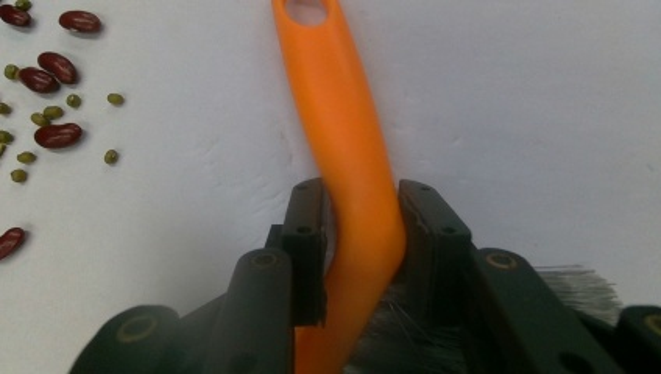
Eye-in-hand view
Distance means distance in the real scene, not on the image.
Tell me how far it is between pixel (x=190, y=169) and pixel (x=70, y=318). 61 mm
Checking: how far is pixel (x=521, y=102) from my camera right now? 112 mm
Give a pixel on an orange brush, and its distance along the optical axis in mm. (x=343, y=133), 87 mm
